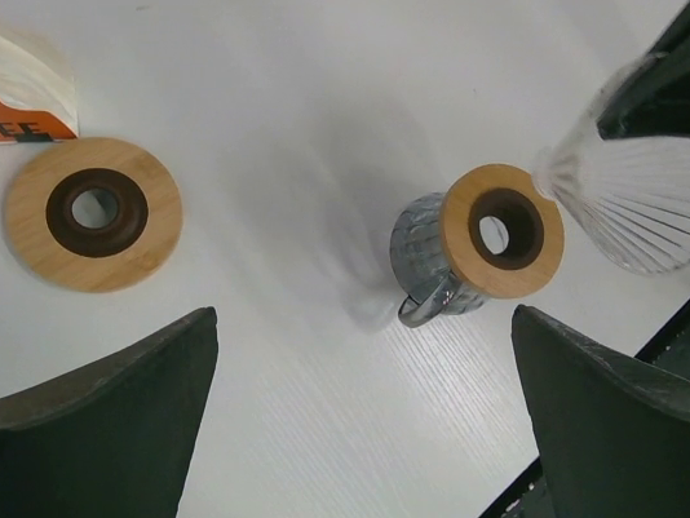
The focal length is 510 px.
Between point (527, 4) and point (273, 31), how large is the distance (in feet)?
0.941

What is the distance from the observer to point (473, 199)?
360 mm

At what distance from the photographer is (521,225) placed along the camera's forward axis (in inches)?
14.73

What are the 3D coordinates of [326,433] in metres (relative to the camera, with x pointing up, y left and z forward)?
(-0.140, 0.015, 0.405)

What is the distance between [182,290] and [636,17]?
0.594 meters

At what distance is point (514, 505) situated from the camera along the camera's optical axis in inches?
17.05

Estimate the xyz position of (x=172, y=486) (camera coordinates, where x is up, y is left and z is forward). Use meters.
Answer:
(-0.052, 0.040, 0.117)

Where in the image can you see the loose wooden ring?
[94, 212]

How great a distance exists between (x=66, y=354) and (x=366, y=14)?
393 millimetres

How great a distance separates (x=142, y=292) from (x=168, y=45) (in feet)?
0.688

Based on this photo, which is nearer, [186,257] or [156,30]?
[186,257]

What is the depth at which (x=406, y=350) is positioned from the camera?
0.434m

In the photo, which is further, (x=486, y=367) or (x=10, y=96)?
(x=486, y=367)

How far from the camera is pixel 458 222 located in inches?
13.89

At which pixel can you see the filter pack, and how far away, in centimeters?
[4, 92], 33.4 centimeters

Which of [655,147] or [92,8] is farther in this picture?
[92,8]

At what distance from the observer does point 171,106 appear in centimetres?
42.2

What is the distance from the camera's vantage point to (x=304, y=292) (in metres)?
0.421

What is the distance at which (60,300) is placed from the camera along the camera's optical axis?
37.6 cm
